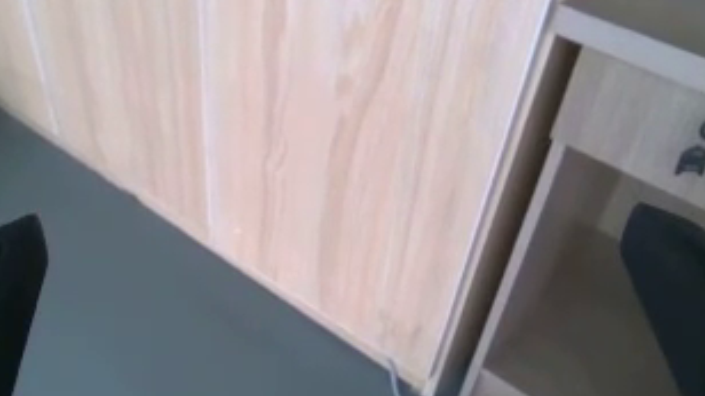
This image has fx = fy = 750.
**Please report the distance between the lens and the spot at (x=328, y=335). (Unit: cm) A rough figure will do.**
The depth is 109 cm.

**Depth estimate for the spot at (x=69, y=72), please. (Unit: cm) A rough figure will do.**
I'd estimate 109 cm.

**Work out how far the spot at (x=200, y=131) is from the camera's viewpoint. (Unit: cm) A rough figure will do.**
The camera is 99 cm from the spot at (x=200, y=131).

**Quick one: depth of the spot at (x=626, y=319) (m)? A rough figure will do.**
1.05 m, roughly.

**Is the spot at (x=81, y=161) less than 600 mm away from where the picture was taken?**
No

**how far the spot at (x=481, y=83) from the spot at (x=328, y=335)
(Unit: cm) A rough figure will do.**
It's about 50 cm.

